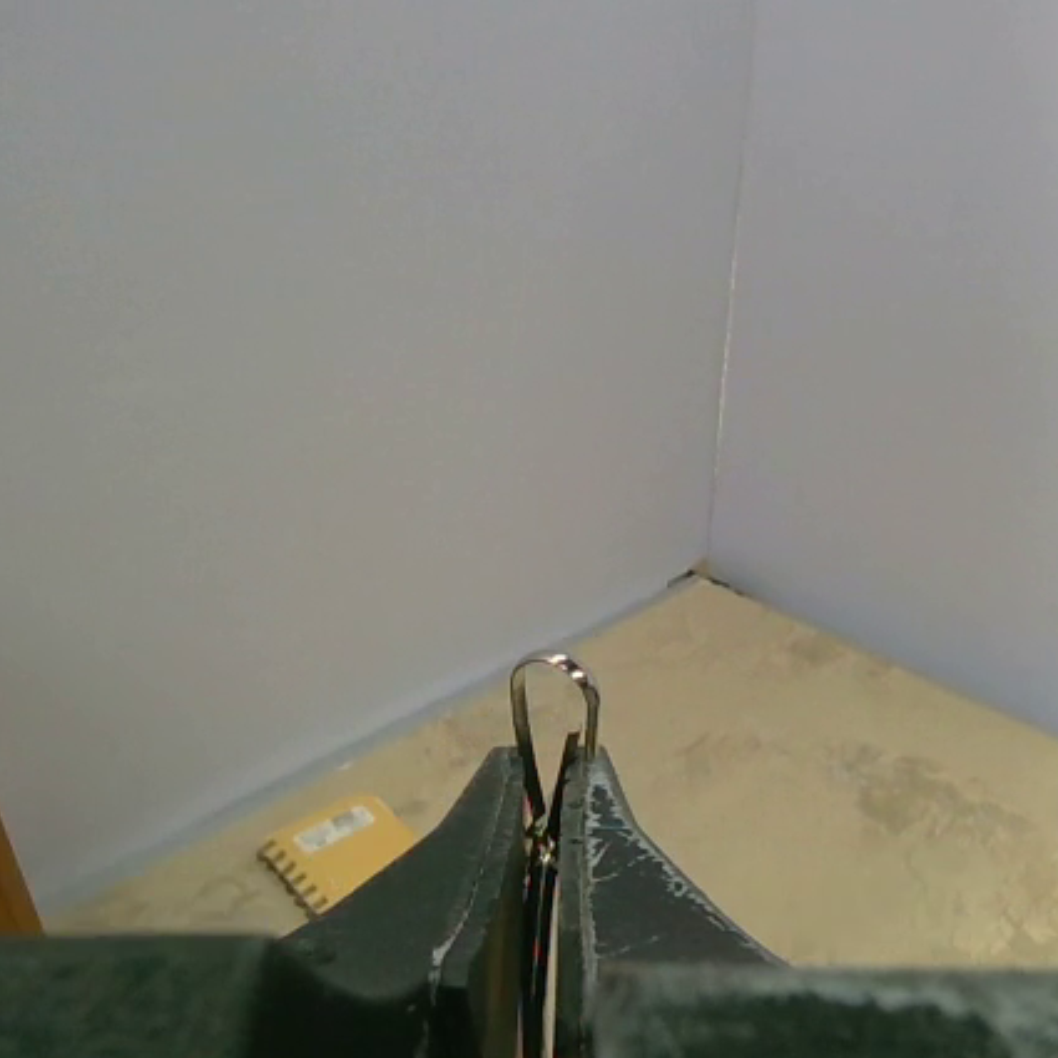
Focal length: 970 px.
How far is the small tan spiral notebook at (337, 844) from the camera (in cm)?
61.7
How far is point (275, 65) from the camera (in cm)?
52.8
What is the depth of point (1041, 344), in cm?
69.8
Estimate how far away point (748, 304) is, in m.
0.870
